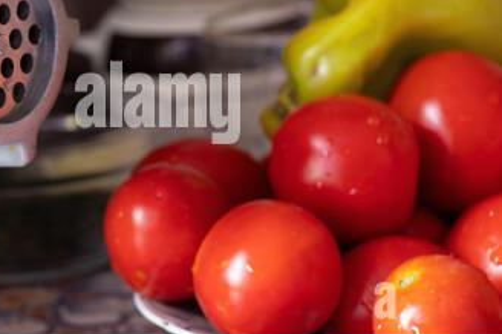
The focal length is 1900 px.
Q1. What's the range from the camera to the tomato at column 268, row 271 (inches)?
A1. 27.6 inches.

